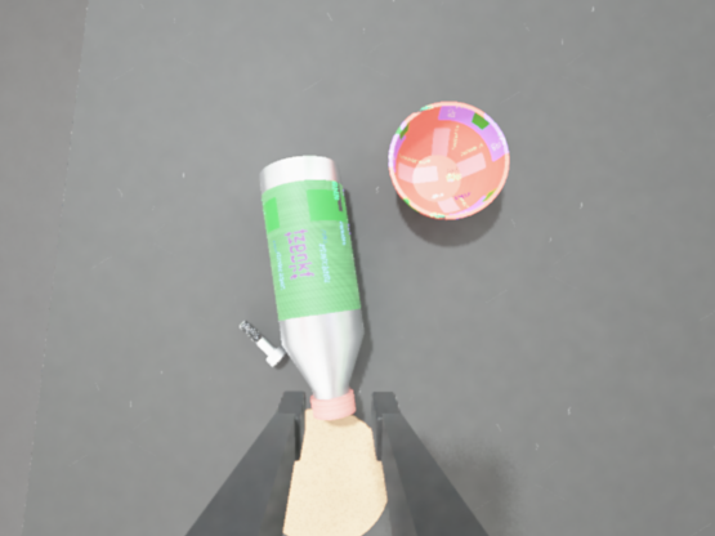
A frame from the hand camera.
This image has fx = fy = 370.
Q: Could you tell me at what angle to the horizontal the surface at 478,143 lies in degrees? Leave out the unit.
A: 62
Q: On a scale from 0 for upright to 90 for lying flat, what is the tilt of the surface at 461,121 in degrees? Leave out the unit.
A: 21
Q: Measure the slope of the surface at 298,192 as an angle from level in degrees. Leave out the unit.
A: 0
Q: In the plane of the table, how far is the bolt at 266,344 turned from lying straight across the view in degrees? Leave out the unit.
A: 43
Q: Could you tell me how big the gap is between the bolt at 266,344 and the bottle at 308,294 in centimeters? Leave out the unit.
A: 1.1
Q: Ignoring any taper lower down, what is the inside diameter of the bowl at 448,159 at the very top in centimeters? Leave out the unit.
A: 7.7
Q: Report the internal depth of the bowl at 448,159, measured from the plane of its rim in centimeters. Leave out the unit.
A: 3.7
